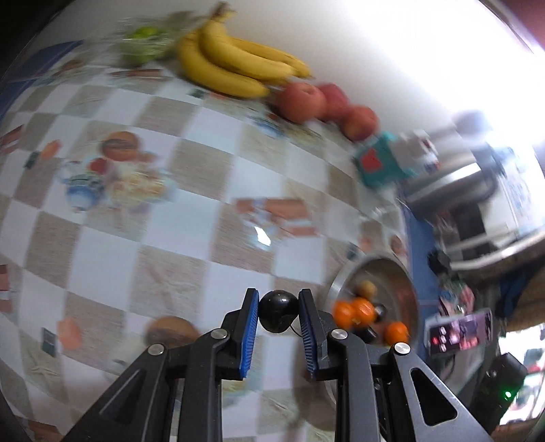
- depth at the bowl located at (341, 284): 21.0 centimetres.
- nearer of point (246, 203) and the small dark plum located at (278, 315): The small dark plum located at (278, 315).
- point (308, 152) vs point (227, 179) closest: Point (227, 179).
- point (324, 91) z distance from camera: 29.2 centimetres.
- point (164, 327) camera range: 15.0 centimetres.
- estimated depth of point (159, 301): 15.4 centimetres.
- point (291, 403) observed depth: 17.9 centimetres.
- point (227, 179) ↔ the bowl located at (341, 284) distance: 16.5 centimetres.
